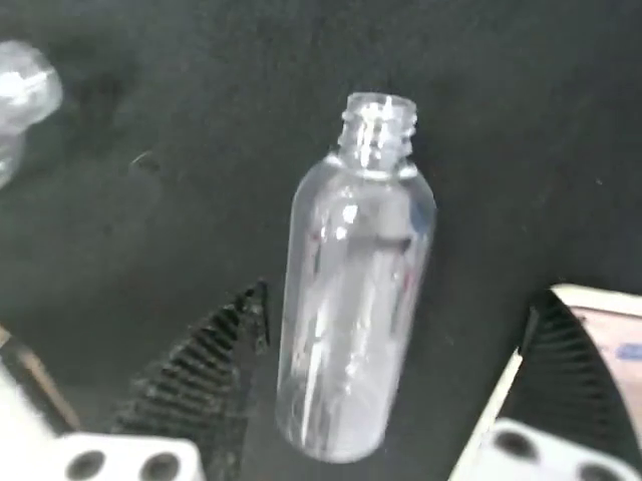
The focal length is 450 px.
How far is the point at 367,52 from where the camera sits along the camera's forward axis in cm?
13.2

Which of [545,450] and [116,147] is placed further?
[116,147]

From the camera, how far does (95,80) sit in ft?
0.447

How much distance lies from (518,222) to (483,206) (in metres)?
0.014

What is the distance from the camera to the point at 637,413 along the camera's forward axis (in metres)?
0.191

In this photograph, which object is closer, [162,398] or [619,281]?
[162,398]

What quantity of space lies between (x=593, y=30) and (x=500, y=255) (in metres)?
0.074

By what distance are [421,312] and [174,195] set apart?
9.8cm

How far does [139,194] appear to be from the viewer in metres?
0.152

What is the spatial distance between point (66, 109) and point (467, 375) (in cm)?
17.3

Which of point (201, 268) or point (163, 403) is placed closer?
point (163, 403)

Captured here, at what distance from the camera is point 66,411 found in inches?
7.70

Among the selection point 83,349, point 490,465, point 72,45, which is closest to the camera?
point 490,465

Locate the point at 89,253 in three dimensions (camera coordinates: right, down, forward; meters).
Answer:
(-0.079, 0.006, 0.162)

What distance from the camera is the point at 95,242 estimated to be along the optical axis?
0.523 ft

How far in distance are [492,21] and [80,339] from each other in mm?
180

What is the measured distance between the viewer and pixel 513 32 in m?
0.130

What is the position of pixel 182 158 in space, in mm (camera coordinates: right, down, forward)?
(-43, -25, 147)

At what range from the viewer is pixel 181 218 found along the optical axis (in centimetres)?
15.5

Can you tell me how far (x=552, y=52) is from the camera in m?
0.132

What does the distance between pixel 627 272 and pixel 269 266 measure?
0.423ft

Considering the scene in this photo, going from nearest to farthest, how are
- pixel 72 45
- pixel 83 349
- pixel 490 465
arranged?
pixel 490 465, pixel 72 45, pixel 83 349

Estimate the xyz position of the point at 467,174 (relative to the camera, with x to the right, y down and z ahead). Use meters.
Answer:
(0.049, -0.019, 0.147)
